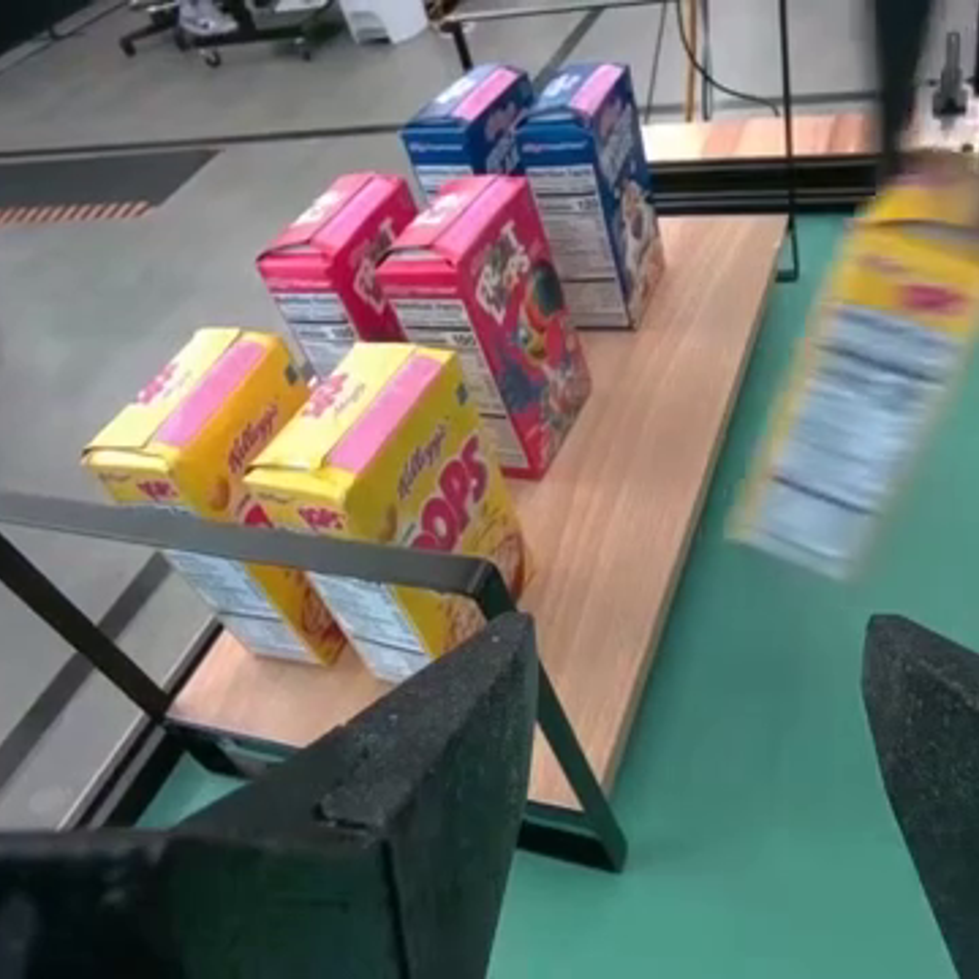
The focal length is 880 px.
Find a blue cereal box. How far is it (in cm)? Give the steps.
Pixel: (580, 145)
Edge pixels: (566, 66), (613, 326)
Size in pixels = √((613 - 566)² + (326 - 66)²) = 264 px
Real size ≈ 13.4 cm
Distance from the camera = focal length · real size / size in pixels = 880 · 13.4 / 264 = 44.7 cm
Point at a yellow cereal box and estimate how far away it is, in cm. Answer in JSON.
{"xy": [169, 452], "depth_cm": 29.0}
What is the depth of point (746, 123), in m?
0.73
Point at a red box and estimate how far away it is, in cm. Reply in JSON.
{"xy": [466, 270], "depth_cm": 35.2}
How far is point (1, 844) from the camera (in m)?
0.04
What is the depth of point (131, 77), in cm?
408.4
